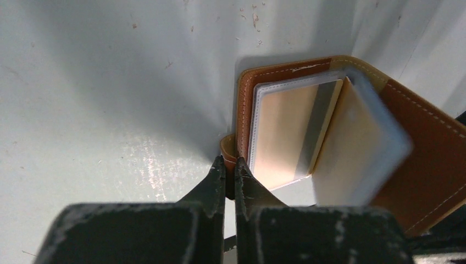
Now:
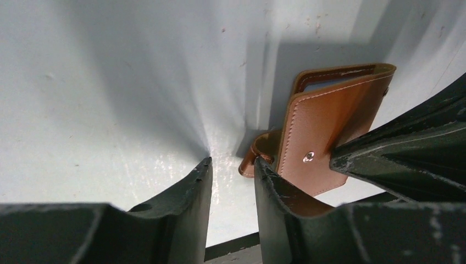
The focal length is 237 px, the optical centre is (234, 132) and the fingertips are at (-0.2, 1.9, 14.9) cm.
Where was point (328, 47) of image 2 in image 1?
[272, 41]
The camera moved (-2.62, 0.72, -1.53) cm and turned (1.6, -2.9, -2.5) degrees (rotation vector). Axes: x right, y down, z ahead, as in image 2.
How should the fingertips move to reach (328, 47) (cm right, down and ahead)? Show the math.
Same point in image 1: (272, 41)
Lens distortion: small
Corrected for the turn = (272, 41) rotated by (-1.6, 2.9, 2.5) degrees = (288, 50)
Disparity in x = 288 - 328 = -40 px
Pixels from centre = 288 - 234 = 54 px
Depth = (focal length × move right - pixels from centre × move ahead) / disparity = (237 × (-2.62) - 54 × (-1.53)) / (-40) = (-620.94 - (-82.62)) / (-40) = -538.32 / (-40) = 13.5 cm
Right of the camera = (x - centre x) × depth / focal length = (328 - 234) × 13.5 / 237 = 5.4 cm
Down from the camera = (y - centre y) × depth / focal length = (47 - 132) × 13.5 / 237 = -4.8 cm
From the fingertips = (right, down, depth) - fingertips = (5.4, -4.8, 13.5) - (-0.2, 1.9, 14.9) = (5.6, -6.7, -1.4) cm
Between the fingers? no
